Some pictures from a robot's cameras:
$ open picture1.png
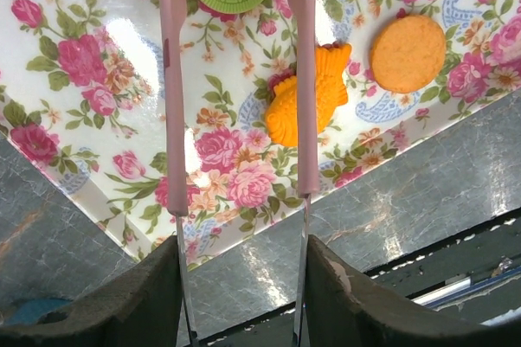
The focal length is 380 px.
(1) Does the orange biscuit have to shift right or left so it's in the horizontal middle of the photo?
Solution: left
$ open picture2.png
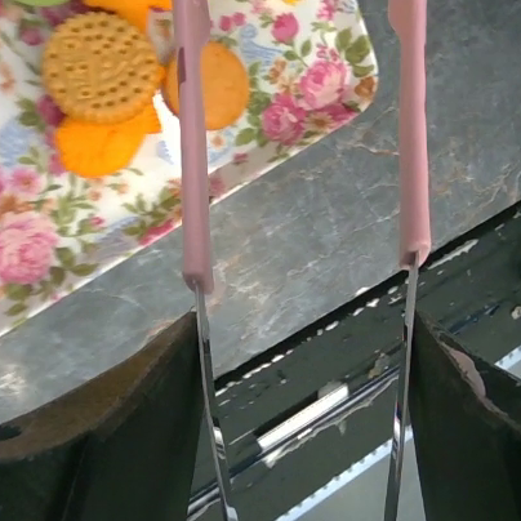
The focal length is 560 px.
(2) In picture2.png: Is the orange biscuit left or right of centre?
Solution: left
